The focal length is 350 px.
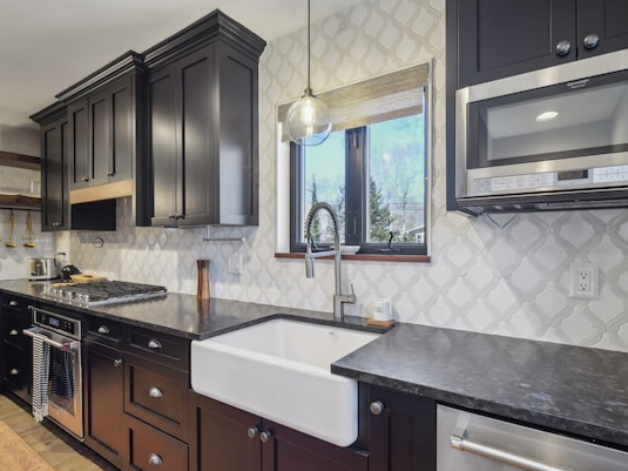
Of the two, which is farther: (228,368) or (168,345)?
(168,345)

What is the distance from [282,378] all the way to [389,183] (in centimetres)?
113

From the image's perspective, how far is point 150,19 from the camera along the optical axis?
1.97 metres

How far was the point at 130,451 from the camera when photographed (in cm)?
180

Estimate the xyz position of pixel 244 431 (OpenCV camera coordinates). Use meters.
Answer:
(-0.26, 0.74, 1.32)

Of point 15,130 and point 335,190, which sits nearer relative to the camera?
point 335,190

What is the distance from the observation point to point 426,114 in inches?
66.7

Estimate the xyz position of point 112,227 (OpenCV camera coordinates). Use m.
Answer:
(-1.77, -0.07, 3.09)

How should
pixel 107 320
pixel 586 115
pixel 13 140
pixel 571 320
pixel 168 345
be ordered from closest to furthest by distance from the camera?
pixel 586 115 < pixel 571 320 < pixel 168 345 < pixel 107 320 < pixel 13 140

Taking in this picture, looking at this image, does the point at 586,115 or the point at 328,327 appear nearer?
the point at 586,115

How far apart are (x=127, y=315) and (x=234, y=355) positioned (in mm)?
820

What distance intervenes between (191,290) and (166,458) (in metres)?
1.10

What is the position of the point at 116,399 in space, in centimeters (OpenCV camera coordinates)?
(-104, 87, 186)

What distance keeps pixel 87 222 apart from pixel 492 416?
3.21 metres

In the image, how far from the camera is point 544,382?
3.14 ft

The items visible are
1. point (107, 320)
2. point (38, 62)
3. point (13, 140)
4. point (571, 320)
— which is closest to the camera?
point (571, 320)

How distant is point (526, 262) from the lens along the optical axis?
1.37 metres

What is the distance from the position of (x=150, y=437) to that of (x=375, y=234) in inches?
59.0

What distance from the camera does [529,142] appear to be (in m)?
1.04

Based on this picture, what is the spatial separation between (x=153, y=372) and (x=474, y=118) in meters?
1.73

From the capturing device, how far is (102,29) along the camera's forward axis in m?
2.06

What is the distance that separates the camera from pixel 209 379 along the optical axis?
1.39 m

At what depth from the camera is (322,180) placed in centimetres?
210
